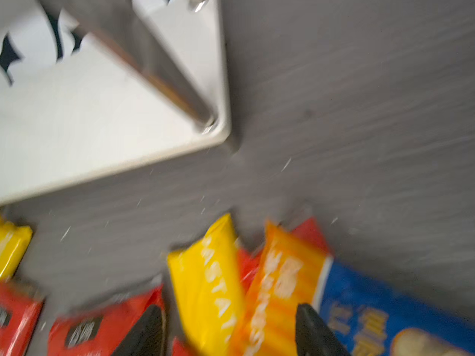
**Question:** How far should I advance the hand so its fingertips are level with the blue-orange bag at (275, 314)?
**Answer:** 5.9 centimetres

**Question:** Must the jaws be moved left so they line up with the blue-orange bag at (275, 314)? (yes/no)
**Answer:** no

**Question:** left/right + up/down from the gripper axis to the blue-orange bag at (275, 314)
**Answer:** 3.0 centimetres right / 8.1 centimetres down

